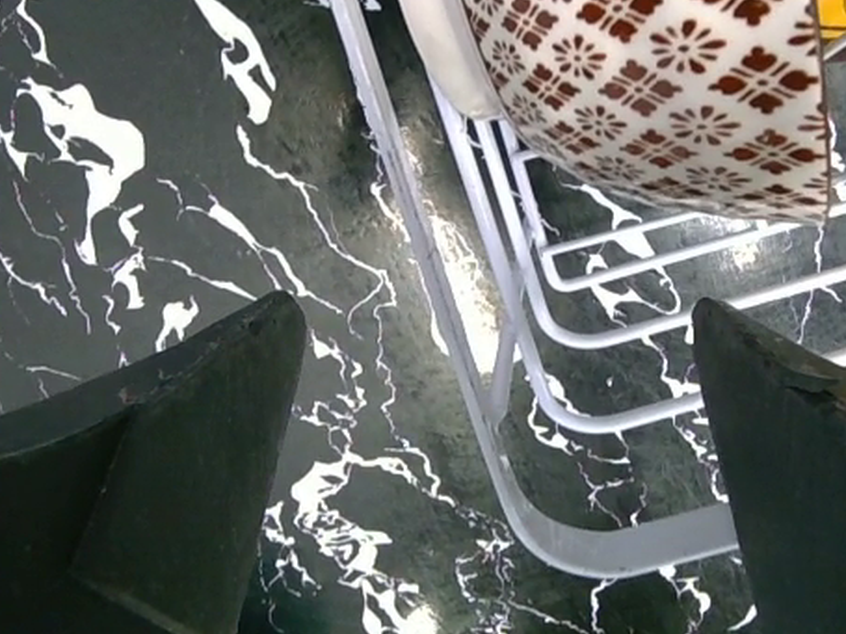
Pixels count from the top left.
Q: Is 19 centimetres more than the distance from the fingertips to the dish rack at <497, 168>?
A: Yep.
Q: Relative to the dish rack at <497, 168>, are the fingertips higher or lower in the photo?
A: Lower.
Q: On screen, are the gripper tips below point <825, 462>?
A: Nope.
